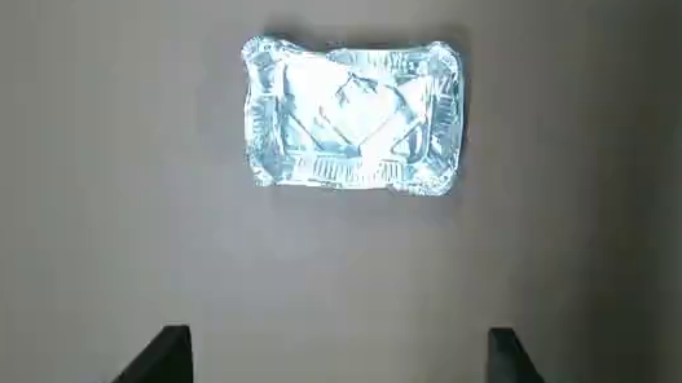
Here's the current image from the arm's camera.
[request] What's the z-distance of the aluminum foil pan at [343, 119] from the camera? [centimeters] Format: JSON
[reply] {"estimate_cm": 54.7}
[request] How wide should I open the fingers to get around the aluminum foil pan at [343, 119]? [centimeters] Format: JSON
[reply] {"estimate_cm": 14.6}
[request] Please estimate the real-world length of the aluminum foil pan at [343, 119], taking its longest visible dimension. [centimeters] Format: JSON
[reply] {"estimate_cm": 23.2}
